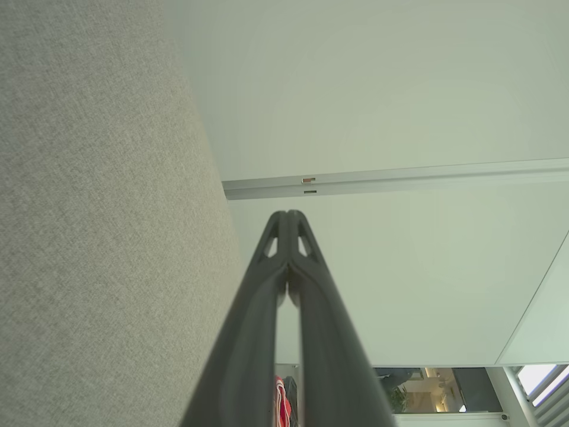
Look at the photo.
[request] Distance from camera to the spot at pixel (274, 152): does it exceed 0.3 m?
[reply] Yes
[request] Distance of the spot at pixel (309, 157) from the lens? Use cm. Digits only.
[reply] 72.2
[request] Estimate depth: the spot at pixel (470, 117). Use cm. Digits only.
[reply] 63.1
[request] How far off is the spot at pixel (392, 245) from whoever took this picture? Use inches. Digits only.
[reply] 34.4
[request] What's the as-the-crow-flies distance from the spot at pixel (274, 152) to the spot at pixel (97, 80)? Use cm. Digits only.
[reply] 54.9
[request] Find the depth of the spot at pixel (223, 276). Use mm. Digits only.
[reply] 411
